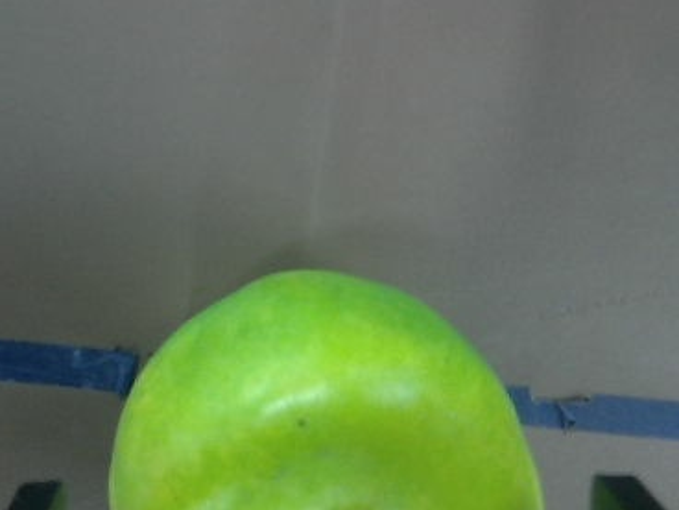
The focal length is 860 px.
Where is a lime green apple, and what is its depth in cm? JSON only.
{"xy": [321, 464], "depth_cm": 14.3}
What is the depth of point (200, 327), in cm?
16.3
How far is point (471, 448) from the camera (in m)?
0.15
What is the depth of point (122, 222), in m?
0.20
